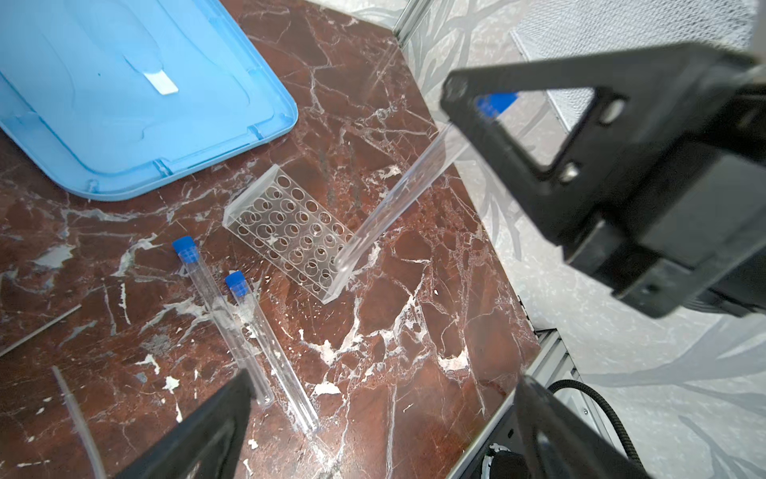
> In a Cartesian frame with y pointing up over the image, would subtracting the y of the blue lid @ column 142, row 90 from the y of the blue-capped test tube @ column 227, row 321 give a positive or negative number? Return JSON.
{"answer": "negative"}
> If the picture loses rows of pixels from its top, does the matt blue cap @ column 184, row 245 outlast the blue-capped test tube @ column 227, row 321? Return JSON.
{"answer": "no"}
